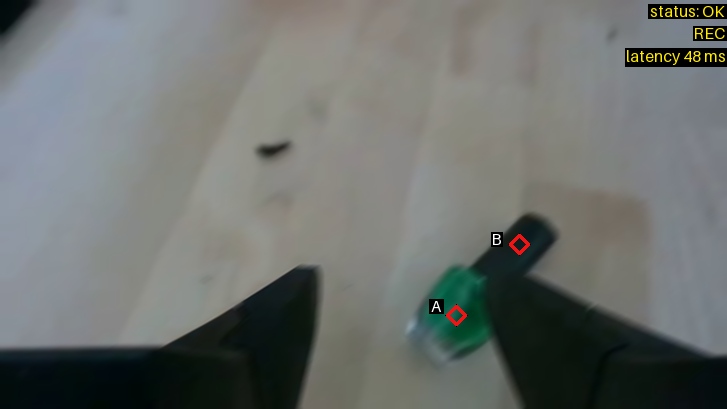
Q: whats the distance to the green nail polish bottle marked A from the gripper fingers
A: 0.030 meters
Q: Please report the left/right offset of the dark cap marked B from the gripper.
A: 0.046 meters to the right
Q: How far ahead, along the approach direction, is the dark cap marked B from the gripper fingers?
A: 0.027 meters
